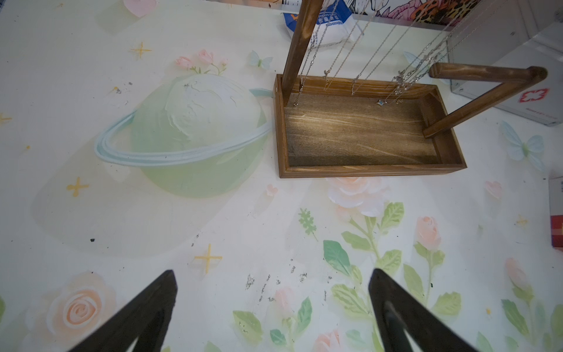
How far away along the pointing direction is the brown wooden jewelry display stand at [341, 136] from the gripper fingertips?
0.263 metres forward.
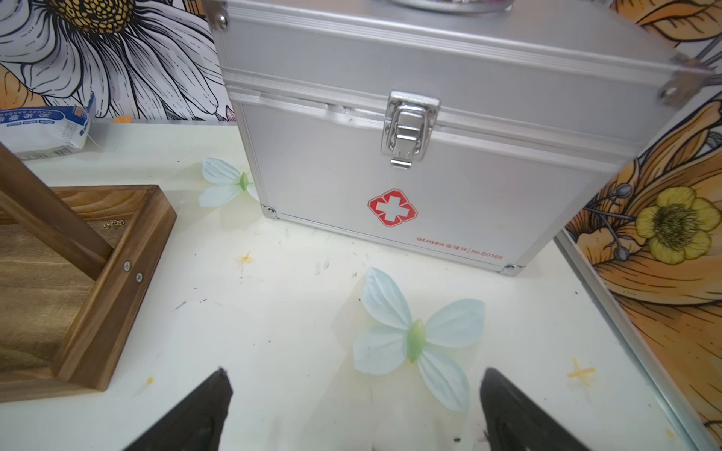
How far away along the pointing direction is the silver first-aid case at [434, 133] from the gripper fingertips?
0.107 metres forward.
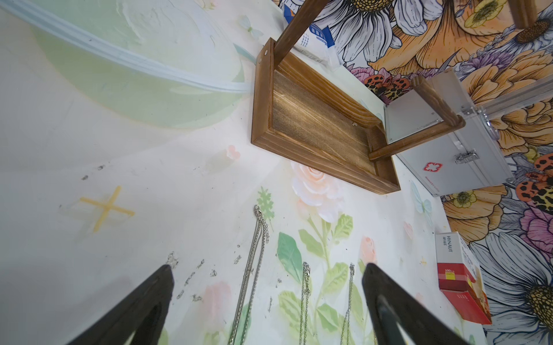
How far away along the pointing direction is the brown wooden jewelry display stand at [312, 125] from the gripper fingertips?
0.257 metres forward.
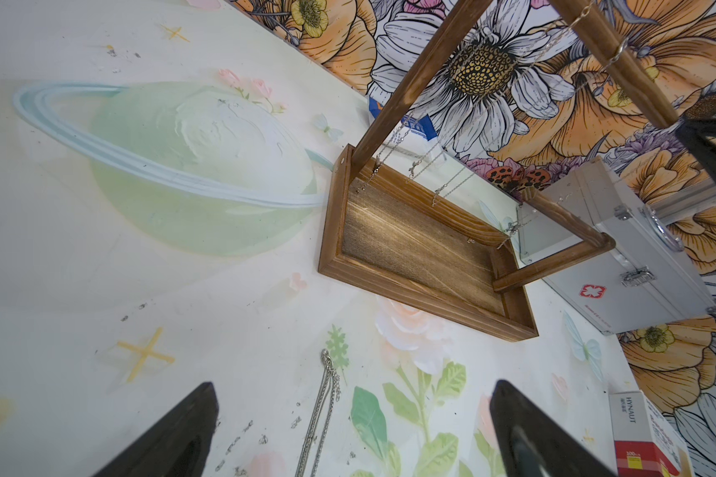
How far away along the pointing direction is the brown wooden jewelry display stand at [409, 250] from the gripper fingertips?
0.253 metres forward.
